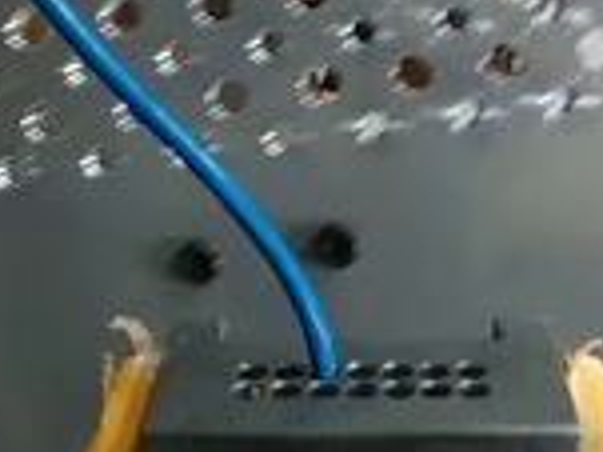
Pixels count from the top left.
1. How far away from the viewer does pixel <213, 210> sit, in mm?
around 261 mm
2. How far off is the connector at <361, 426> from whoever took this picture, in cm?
around 11.3 cm
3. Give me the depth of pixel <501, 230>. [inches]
around 10.2 in
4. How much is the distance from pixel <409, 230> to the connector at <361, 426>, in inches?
around 5.9 in
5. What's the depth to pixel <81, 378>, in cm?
around 26.8 cm
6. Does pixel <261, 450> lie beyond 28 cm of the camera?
no
